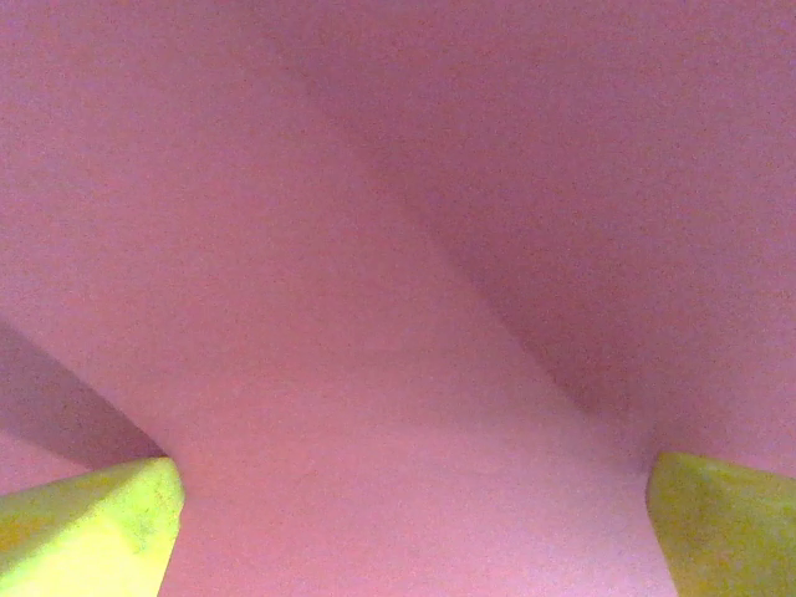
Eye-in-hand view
To line the hand up with the red paper seen at (373, 273), how far left or right, and how far up or down?
Answer: Left 0.6 centimetres / up 4.1 centimetres.
